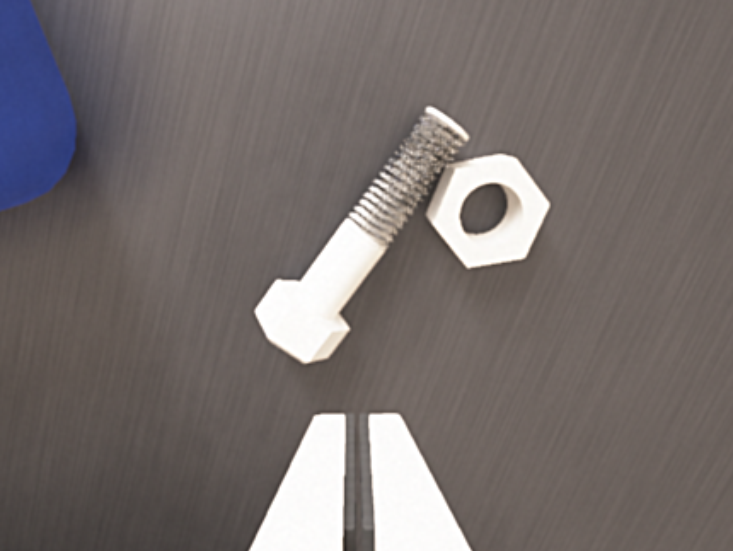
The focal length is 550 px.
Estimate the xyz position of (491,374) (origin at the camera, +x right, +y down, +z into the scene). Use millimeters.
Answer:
(57, 45, 255)

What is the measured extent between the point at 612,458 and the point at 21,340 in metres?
0.280

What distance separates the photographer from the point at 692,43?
21.9 cm

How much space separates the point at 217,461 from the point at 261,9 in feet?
0.656

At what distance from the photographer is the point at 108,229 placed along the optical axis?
22.9cm

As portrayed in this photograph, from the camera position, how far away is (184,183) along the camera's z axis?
22.5cm

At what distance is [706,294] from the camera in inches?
9.79

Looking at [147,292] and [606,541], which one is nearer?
[147,292]

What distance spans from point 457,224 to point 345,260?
0.045 metres

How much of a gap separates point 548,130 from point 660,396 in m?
0.136

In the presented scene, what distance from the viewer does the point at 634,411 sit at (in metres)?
0.264

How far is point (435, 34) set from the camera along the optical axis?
0.214 m

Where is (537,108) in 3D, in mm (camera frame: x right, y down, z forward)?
(68, -67, 223)

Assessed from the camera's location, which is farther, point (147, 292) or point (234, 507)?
point (234, 507)

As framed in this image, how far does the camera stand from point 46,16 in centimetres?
20.5

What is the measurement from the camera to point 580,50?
0.218 meters
